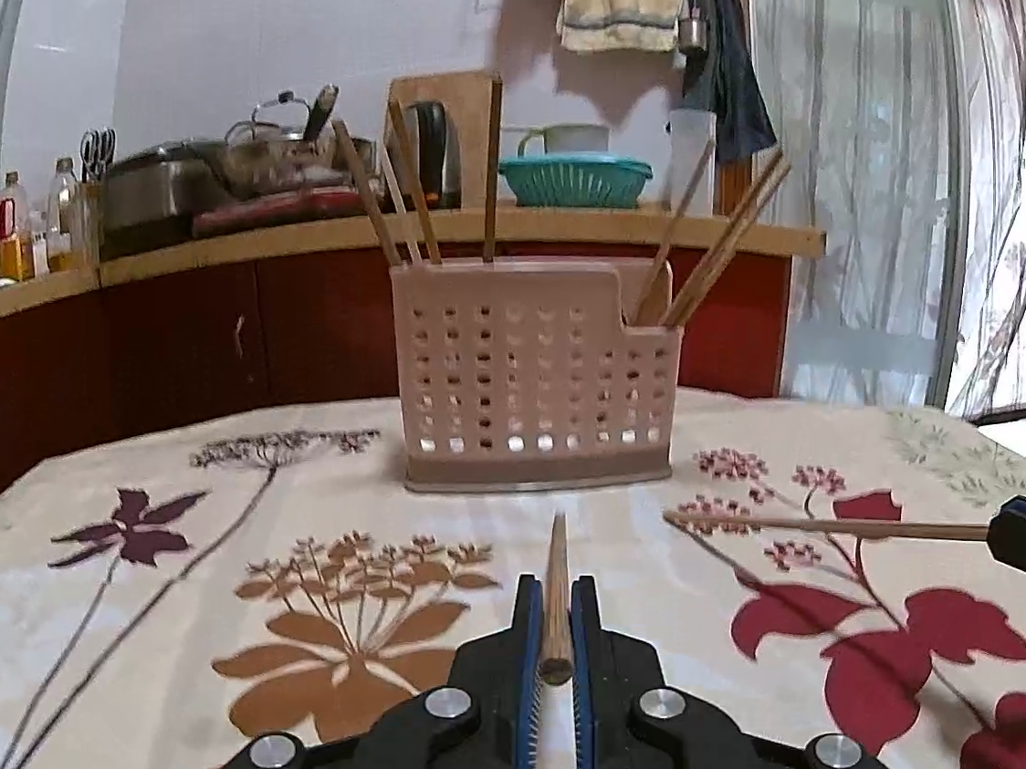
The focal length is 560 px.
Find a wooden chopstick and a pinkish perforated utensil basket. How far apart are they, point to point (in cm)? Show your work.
Wooden chopstick: at (646, 313), depth ≈ 38.6 cm
Pinkish perforated utensil basket: at (529, 388), depth ≈ 34.2 cm
Gap in the image plane ≈ 9.9 cm
Depth gap = 38.6 - 34.2 = 4.4 cm
Straight-line distance = √(gap in the image plane² + depth gap²) = √(9.9² + 4.4²) = 10.8 cm
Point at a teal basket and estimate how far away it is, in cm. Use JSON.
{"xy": [549, 181], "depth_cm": 91.3}
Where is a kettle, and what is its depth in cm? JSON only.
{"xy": [433, 132], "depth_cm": 84.8}
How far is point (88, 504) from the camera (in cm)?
32.4
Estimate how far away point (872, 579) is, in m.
0.27
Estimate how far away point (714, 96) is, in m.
0.95
